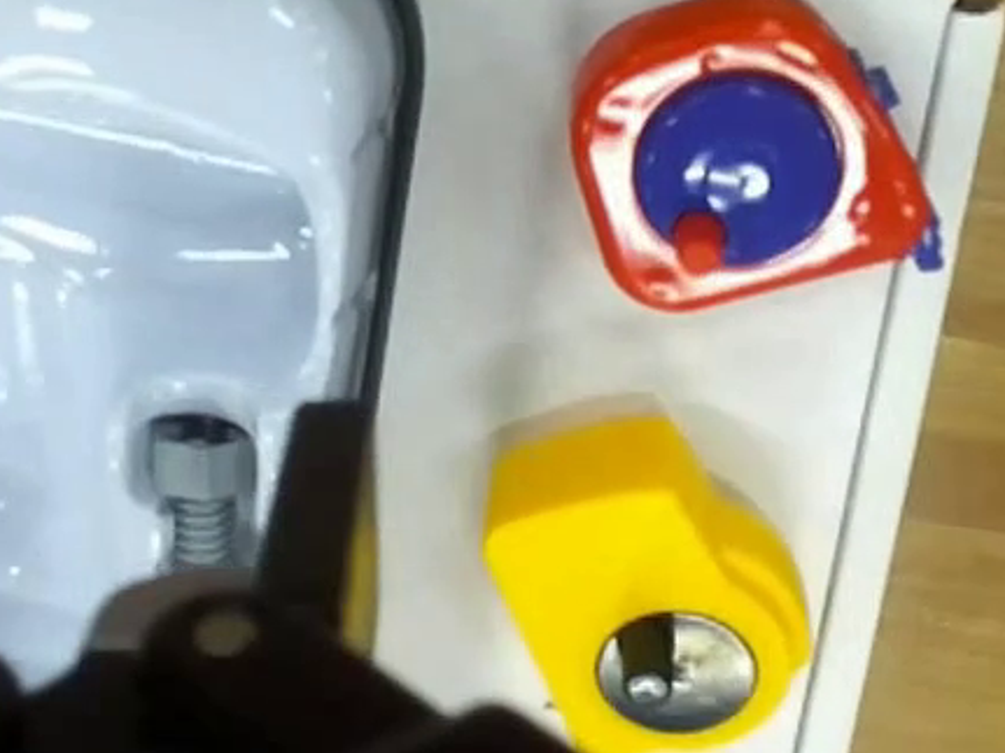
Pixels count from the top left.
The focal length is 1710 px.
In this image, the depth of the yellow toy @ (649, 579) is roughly 31 centimeters.
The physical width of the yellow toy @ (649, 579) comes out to 5 centimeters.
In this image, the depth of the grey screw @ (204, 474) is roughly 29 centimeters.
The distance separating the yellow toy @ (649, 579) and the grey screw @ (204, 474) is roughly 8 centimeters.
